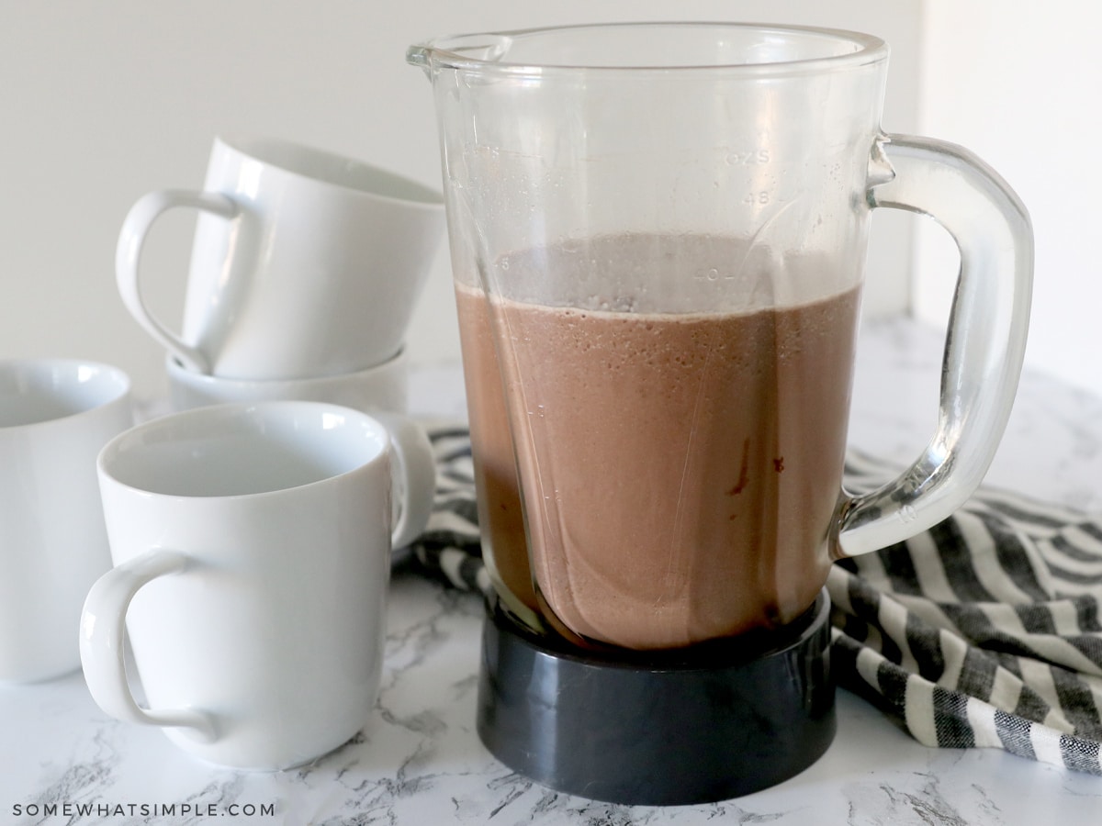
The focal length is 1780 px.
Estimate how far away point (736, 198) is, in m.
0.48
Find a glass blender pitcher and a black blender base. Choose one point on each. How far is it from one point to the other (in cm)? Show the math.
Glass blender pitcher: at (689, 381), depth ≈ 48.8 cm
Black blender base: at (657, 712), depth ≈ 51.9 cm
Offset across the image ≈ 9.6 cm
Depth offset = 51.9 − 48.8 = 3.1 cm
Straight-line distance = √(offset across the image² + depth offset²) = √(9.6² + 3.1²) = 10.1 cm
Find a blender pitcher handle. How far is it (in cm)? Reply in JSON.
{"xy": [965, 340], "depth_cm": 51.5}
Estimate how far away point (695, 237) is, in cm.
48.3
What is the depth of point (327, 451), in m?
0.59
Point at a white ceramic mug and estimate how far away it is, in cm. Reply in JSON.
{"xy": [246, 577], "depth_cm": 51.8}
